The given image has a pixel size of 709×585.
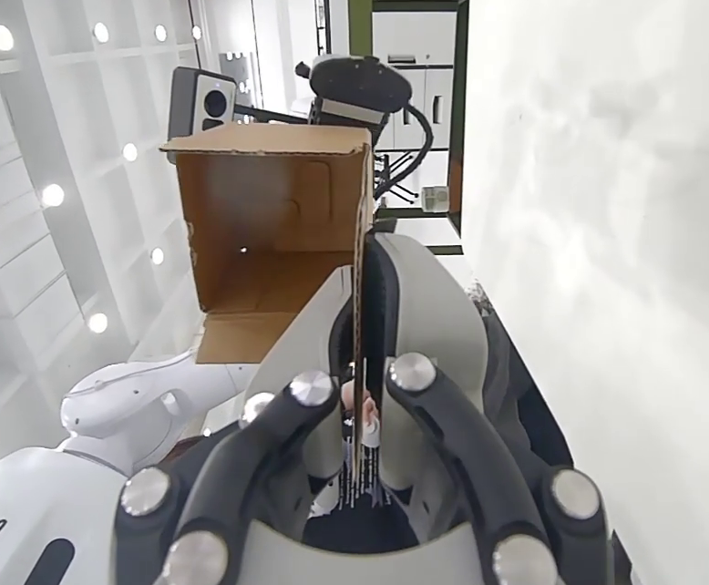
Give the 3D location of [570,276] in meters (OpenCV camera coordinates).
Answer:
(0.179, -0.014, 0.345)

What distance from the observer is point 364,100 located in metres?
0.234

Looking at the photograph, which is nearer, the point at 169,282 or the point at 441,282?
the point at 441,282

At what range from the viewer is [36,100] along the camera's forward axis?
11.418 feet

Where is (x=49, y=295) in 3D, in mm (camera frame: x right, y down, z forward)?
(-2590, 17, 3811)

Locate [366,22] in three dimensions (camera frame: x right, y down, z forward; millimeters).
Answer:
(23, -538, 815)

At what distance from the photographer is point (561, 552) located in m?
0.063

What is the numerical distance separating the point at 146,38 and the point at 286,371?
552.0 cm

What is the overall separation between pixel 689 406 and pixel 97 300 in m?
4.878

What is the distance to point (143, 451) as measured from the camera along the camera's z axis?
1.891 ft

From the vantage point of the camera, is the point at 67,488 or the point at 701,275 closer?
the point at 701,275

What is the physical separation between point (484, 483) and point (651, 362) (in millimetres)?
246

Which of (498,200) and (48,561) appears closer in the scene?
(48,561)

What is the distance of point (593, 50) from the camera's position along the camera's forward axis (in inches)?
10.73

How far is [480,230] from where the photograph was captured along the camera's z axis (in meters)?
0.582

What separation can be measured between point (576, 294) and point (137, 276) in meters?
5.079

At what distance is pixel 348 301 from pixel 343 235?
0.302ft

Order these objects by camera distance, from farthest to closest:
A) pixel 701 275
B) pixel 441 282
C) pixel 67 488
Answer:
pixel 67 488 → pixel 701 275 → pixel 441 282

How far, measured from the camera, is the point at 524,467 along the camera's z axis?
2.97 inches

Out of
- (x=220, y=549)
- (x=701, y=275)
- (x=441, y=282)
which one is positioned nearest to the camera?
(x=220, y=549)

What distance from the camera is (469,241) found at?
2.110 ft

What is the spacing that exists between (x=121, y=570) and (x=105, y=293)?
4898 millimetres

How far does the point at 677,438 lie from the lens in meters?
0.234
